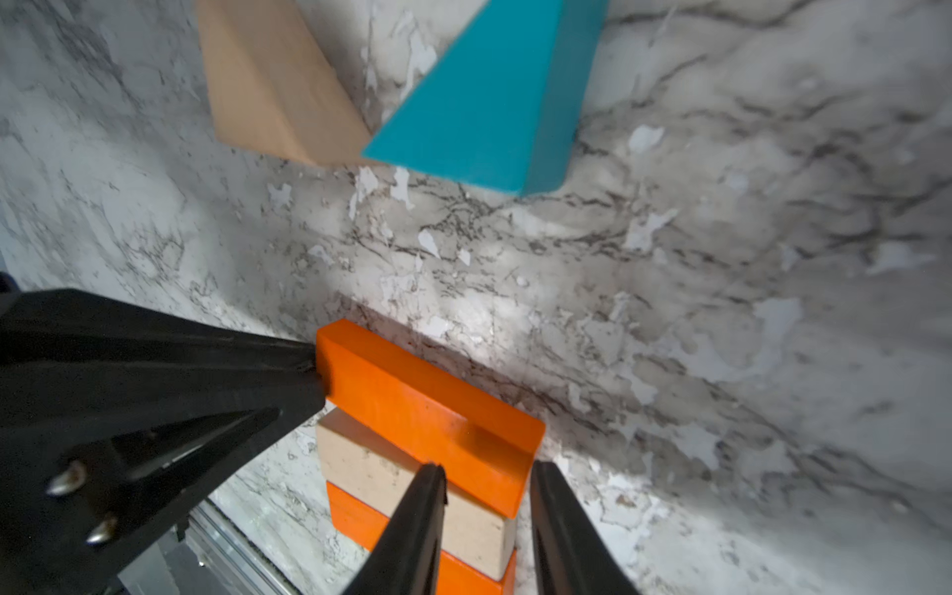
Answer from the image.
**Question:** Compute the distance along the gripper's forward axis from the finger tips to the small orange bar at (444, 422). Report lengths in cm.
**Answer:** 1.4 centimetres.

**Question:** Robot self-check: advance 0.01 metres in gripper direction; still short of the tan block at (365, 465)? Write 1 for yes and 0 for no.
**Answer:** 1

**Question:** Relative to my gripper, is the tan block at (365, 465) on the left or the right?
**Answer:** Left.

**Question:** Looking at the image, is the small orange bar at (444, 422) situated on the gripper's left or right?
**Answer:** Left.

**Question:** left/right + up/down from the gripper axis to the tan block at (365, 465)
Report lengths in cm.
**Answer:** Left 4.6 centimetres, then down 2.9 centimetres.

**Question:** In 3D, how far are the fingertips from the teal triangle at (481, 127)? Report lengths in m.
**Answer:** 0.086 metres.

